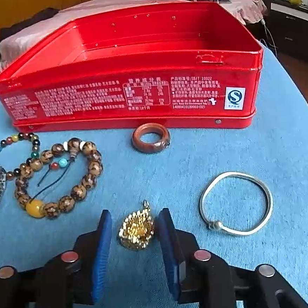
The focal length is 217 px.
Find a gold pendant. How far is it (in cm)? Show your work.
Pixel: (137, 230)
Edges: (124, 219), (153, 232)
Size in the image = √((153 − 124)² + (232 − 219)²) = 32 px
Actual size ≈ 1.9 cm
Distance from the camera = focal length × actual size / size in the image = 217 × 1.9 / 32 = 12.9 cm
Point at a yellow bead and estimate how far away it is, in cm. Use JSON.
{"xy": [35, 208], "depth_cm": 13.6}
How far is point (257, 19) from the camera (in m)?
1.25
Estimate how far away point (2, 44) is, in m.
1.23
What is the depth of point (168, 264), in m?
0.07
